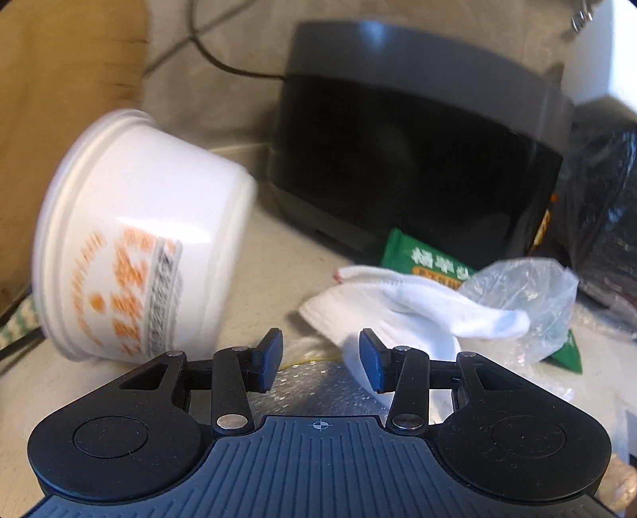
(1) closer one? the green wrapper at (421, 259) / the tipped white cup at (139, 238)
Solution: Closer: the tipped white cup
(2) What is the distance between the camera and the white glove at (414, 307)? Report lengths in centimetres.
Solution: Looks like 17.1 cm.
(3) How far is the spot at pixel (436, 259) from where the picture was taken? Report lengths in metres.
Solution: I'd say 0.202 m.
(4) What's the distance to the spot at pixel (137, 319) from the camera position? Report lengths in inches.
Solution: The depth is 3.7 in.
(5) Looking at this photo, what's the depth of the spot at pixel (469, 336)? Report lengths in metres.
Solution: Around 0.155 m.
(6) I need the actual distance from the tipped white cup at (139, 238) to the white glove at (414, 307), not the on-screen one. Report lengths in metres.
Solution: About 0.148 m.
